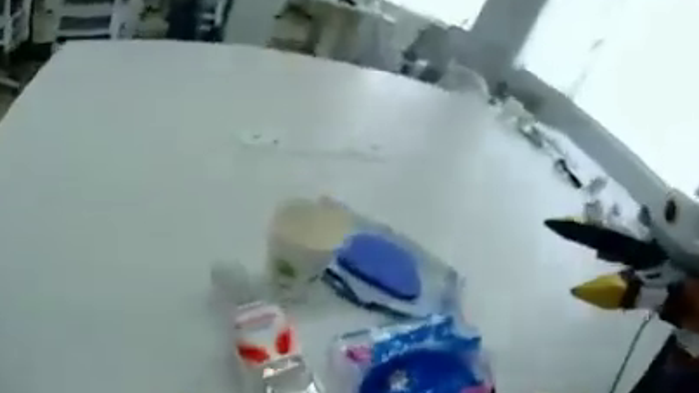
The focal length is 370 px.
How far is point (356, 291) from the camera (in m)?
0.406
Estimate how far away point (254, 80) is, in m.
0.755
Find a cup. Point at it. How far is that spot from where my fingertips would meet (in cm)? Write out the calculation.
Where the fingertips would meet: at (344, 391), depth ≈ 12.4 cm
Cup: at (309, 229), depth ≈ 34.4 cm
Ahead = object depth - fingertip depth = 34.4 - 12.4 = 22.0 cm
Right of the fingertips ≈ -3.7 cm
Down from the fingertips ≈ -7.0 cm
Distance = √(ahead² + right² + down²) = √(22.0² + (-3.7)² + (-7.0)²) = 23.4 cm
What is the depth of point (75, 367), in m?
0.233
